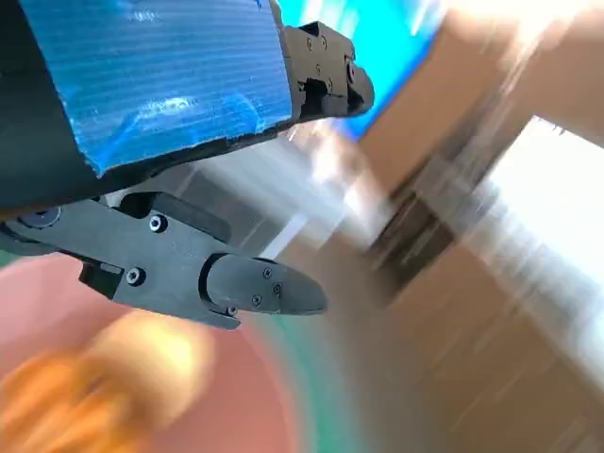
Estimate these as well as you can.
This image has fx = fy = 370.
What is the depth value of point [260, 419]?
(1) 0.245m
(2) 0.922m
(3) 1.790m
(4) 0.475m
(1)

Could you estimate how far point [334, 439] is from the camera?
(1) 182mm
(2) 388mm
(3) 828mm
(2)

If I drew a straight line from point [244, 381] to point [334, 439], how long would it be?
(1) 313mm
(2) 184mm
(2)

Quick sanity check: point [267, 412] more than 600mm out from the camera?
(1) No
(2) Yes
(1)

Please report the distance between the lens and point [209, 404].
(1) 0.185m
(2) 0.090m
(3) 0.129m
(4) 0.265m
(4)

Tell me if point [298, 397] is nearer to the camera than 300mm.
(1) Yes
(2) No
(2)

